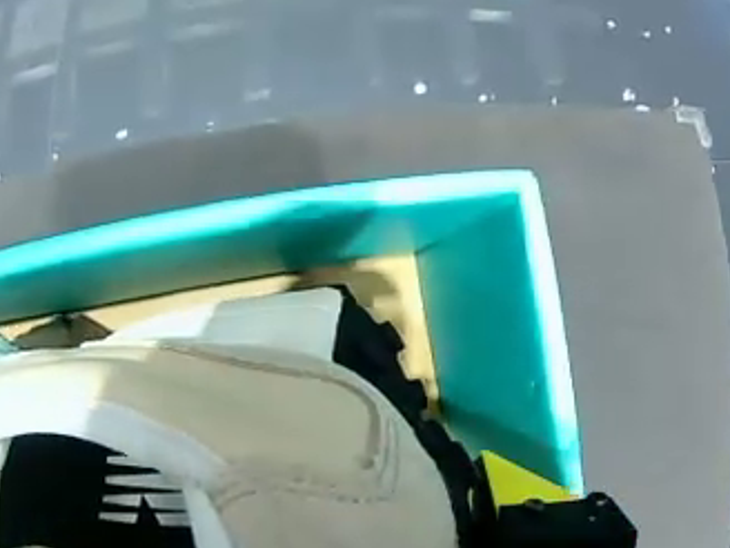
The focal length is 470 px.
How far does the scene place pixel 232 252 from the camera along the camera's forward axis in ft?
0.547

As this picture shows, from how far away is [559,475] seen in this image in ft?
0.451

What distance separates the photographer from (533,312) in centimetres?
14.1

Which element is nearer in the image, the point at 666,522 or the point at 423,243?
the point at 423,243

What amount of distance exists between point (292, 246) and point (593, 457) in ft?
0.841

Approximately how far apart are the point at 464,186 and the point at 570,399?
76 millimetres

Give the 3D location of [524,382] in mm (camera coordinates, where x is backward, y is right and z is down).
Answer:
(-155, 55, 38)

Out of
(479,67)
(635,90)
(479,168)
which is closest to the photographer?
(479,168)

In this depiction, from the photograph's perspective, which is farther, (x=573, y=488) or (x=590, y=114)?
(x=590, y=114)

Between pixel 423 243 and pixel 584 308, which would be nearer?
pixel 423 243

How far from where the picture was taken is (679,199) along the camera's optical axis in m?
0.313

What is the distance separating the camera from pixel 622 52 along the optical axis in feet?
4.040

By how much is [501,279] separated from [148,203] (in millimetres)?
208

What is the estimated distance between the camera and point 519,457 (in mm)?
168

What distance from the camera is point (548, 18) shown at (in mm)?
1183

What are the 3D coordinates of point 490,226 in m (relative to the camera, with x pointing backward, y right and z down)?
(-0.165, 0.045, -0.017)

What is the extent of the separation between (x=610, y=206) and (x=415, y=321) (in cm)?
16.8

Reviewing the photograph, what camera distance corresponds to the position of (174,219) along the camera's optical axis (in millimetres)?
124

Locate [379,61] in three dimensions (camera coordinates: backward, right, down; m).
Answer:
(-1.069, 0.022, -0.516)

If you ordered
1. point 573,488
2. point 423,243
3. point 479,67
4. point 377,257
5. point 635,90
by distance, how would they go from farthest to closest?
point 635,90, point 479,67, point 377,257, point 423,243, point 573,488

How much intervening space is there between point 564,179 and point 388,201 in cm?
21.2

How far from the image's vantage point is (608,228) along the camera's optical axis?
0.983ft

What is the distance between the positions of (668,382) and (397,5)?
3.692ft
